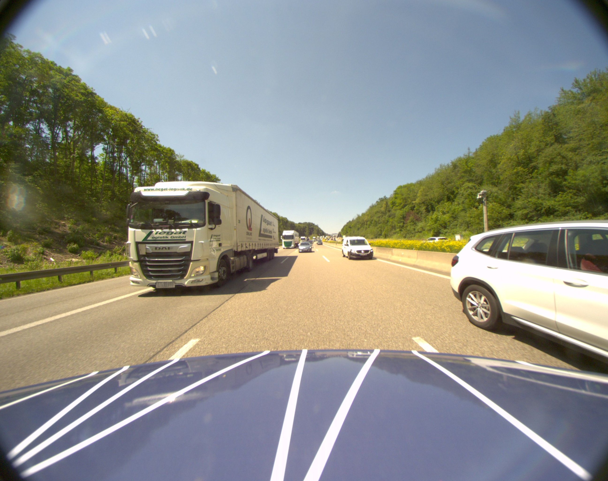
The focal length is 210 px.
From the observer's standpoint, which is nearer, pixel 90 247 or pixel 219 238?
pixel 219 238

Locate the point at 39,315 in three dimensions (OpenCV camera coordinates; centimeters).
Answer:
(-673, 184, 541)

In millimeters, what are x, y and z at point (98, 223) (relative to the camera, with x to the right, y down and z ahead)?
(-29127, -2667, 30031)

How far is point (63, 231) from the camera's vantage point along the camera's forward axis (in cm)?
2333

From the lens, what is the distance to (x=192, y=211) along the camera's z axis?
6.59m

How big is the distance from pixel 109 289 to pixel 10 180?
3409cm

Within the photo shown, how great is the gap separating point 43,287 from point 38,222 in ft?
77.2

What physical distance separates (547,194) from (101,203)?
73.2m

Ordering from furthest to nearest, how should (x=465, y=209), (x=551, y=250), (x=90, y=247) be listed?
(x=465, y=209) > (x=90, y=247) > (x=551, y=250)

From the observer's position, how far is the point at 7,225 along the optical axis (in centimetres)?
1826

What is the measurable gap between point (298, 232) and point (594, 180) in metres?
48.5

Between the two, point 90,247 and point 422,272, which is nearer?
point 422,272

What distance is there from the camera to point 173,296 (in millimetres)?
6995

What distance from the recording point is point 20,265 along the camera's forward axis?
14841 mm

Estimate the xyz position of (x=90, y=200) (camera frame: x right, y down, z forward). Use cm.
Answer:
(-3507, -692, 3491)

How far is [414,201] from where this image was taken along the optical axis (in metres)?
78.9

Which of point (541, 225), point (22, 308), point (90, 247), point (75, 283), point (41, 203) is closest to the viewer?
point (22, 308)

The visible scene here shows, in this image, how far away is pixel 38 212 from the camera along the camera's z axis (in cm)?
2458

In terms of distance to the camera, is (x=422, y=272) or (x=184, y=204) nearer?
(x=422, y=272)

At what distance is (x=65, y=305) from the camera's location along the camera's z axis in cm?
626

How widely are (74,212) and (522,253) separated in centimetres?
4499

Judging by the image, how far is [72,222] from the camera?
24.7 m

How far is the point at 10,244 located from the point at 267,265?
67.3 ft
